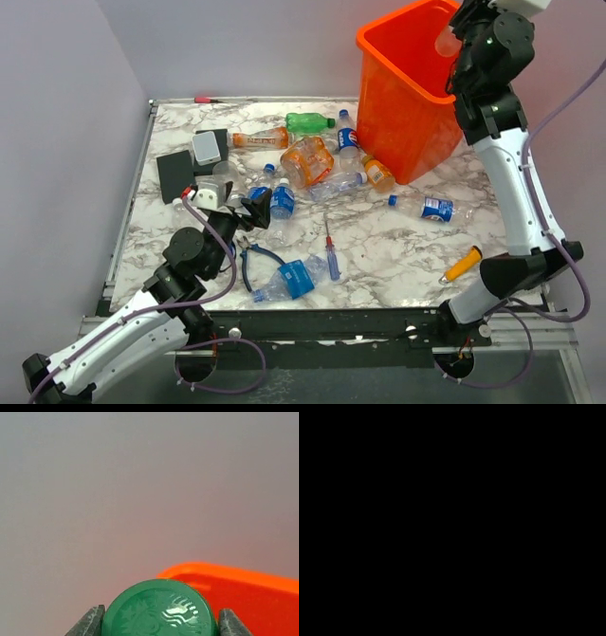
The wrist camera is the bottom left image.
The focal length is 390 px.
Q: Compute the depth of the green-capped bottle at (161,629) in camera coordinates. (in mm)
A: Approximately 123 millimetres.
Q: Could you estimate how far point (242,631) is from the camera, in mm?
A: Approximately 112 millimetres.
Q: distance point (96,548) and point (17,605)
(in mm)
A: Approximately 125 millimetres.
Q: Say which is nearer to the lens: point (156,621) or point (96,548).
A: Point (156,621).
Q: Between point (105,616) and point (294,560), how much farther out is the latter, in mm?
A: Approximately 424 millimetres.
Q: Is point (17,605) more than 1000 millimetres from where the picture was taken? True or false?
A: False.
